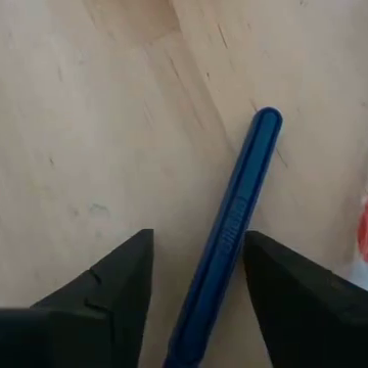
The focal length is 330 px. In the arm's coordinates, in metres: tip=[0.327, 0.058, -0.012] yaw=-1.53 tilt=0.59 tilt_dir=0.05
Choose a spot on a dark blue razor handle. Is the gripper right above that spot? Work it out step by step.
Dark blue razor handle: at (233, 214)
Spot straight below the gripper: (206, 243)
Error right in the image ≈ 0.008 m
Error up in the image ≈ 0.009 m
Image right, in the arm's axes = (cos(yaw), sin(yaw)) = (cos(-1.53), sin(-1.53)) = (0.041, -0.999)
Image up, in the arm's axes = (-sin(yaw), cos(yaw)) = (0.999, 0.041)
Move = error right × image right + error up × image up = 0.008 × (0.041, -0.999) + 0.009 × (0.999, 0.041) = (0.009, -0.008) m
New position = tip + move = (0.327, 0.058) + (0.009, -0.008) = (0.336, 0.050) m
Length of the move = √(0.009² + (-0.008)²) = 0.012 m
Lined up (within 0.02 m)? 0.012 < 0.02, so yes
